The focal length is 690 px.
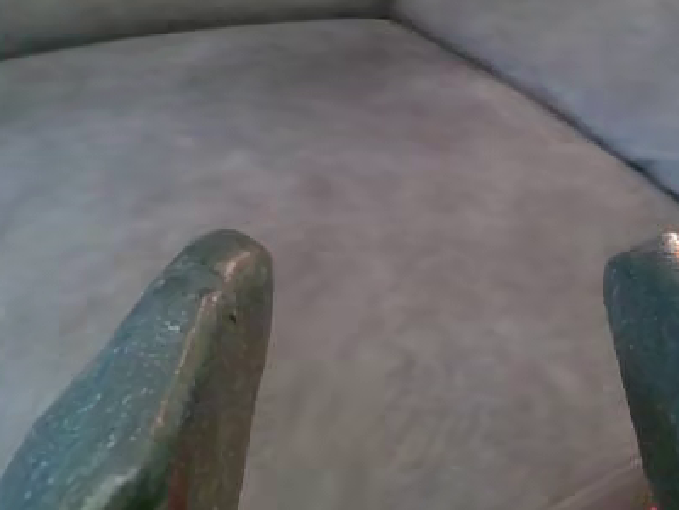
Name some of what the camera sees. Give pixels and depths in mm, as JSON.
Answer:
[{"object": "seat cushion", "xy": [352, 191], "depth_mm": 427}]

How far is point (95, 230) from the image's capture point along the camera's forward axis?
40.0 cm

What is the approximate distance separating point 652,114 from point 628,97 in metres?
0.025

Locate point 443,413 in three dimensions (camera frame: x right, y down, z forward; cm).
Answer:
(5.1, 7.7, 33.9)

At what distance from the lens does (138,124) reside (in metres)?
0.484

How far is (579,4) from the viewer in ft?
1.809

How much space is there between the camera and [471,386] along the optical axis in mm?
347

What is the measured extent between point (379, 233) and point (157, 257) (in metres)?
0.124

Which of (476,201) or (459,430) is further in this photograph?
(476,201)

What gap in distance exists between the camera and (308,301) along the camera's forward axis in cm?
36.6

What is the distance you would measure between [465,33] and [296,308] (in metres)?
0.392

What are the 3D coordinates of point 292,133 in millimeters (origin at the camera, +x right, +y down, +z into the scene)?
(-32, -84, 472)

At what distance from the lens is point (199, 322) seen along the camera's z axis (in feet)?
0.239

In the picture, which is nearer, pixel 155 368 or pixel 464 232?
pixel 155 368

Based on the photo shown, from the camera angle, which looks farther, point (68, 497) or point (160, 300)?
point (160, 300)

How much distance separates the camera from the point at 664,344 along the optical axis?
0.251ft

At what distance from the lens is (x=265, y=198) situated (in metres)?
0.419
